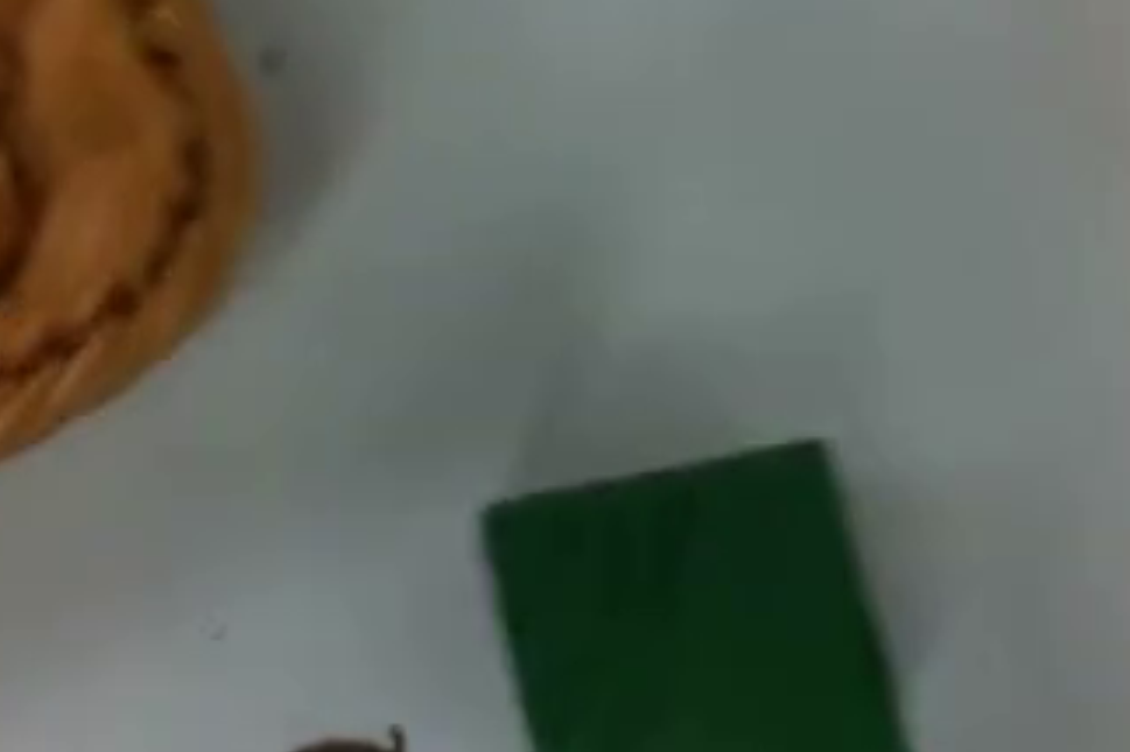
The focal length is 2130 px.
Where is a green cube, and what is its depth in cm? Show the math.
Pixel: (704, 683)
Endpoints: (518, 690), (872, 621)
Size in pixels = √((872 - 518)² + (690 - 621)²) = 361 px
Real size ≈ 4.7 cm
Depth = focal length · real size / size in pixels = 2130 · 4.7 / 361 = 27.7 cm
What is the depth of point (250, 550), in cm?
32.9
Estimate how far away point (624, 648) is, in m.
0.277
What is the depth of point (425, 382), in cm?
33.5
